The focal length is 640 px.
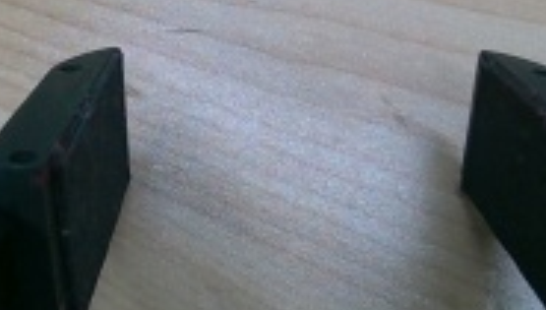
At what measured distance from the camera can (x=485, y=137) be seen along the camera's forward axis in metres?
0.09

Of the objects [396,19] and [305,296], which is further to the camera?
[396,19]

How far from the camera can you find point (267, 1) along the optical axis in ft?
0.40

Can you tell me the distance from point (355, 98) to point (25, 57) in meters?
0.06

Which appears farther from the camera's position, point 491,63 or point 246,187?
point 246,187

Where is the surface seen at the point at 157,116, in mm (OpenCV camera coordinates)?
(-20, -7, 111)

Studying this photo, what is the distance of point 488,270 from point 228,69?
54 millimetres

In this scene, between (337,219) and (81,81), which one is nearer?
(81,81)

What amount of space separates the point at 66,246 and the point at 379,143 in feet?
0.19

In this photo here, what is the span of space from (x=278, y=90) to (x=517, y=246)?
0.05 m

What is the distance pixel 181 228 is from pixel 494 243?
0.163ft

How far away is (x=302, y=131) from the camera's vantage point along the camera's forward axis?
111 millimetres

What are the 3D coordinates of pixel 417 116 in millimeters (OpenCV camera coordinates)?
(25, -7, 113)

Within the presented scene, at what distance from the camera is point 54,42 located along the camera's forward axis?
116mm

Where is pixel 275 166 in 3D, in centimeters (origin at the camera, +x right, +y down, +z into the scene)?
(0.0, 0.2, 10.9)

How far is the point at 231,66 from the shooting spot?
0.379 feet

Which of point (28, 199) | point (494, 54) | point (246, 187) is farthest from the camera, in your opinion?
point (246, 187)

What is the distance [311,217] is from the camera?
0.346 ft

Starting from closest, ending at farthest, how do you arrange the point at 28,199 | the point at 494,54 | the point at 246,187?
1. the point at 28,199
2. the point at 494,54
3. the point at 246,187

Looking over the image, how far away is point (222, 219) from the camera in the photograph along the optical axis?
4.13 inches

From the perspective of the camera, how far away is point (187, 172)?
10.8 cm

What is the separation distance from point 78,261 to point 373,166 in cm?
5.4

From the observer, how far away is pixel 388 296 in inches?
3.99
